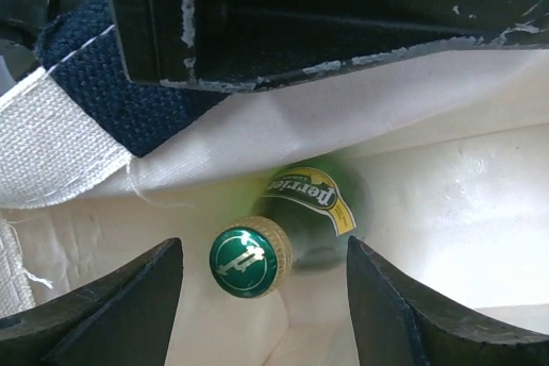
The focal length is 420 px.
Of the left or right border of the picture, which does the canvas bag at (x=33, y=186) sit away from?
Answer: Right.
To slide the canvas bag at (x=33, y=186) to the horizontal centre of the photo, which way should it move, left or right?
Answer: Right.
